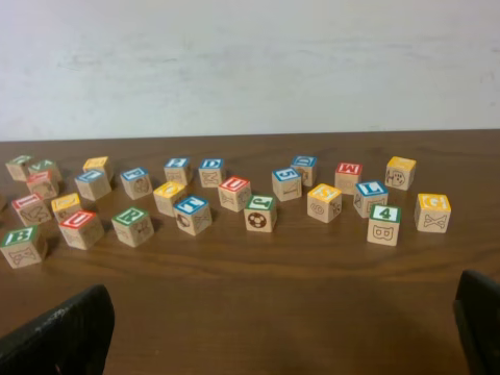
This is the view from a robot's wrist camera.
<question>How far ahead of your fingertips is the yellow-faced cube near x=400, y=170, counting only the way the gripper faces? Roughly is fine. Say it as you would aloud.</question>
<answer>thirteen inches</answer>
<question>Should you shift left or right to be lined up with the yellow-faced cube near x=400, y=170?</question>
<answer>right</answer>
